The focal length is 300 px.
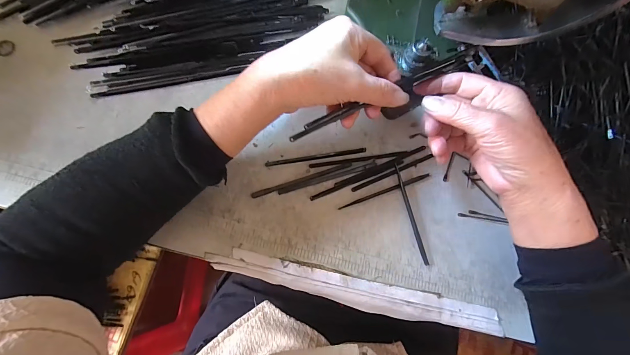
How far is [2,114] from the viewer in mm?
289

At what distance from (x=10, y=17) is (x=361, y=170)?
0.389 m

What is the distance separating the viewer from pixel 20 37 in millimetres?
310

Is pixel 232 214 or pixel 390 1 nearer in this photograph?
pixel 232 214

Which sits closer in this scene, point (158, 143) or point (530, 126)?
point (158, 143)

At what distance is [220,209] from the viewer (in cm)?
28.1

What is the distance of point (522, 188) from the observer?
23.7 cm

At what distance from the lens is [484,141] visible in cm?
23.5

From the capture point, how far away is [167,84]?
12.16 inches

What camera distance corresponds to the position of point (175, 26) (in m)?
0.310

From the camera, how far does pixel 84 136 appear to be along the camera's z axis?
11.34 inches

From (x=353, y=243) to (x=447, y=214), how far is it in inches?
3.84

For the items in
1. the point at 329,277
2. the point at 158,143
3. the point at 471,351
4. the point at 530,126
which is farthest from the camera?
the point at 471,351

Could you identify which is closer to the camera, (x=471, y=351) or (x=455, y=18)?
(x=455, y=18)

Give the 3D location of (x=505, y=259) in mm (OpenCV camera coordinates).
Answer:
(180, 77, 287)

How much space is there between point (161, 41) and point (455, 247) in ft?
1.152

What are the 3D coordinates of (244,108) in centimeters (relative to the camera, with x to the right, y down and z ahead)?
(-4.8, -4.6, 20.6)

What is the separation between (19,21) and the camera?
1.024 feet

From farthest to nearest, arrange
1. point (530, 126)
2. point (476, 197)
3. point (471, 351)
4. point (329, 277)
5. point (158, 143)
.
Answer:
point (471, 351) → point (476, 197) → point (329, 277) → point (530, 126) → point (158, 143)

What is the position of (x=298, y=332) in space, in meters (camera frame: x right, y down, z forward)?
(-0.019, 0.174, 0.343)

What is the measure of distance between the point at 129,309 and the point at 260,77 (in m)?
0.430

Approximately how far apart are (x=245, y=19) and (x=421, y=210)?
0.867 feet

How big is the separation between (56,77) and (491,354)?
80.0 centimetres
